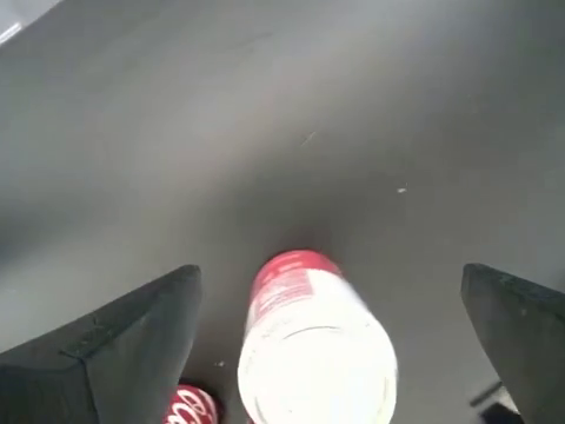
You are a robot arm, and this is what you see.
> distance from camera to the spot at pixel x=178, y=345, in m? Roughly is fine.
About 0.09 metres
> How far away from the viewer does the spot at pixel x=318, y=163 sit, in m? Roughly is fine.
About 0.25 metres
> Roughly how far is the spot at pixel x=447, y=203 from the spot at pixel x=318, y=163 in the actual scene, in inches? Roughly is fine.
About 4 inches
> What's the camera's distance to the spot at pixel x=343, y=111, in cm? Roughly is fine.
About 25 centimetres
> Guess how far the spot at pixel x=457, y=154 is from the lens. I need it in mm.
About 256 millimetres
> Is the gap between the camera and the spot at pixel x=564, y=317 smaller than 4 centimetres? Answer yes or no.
No
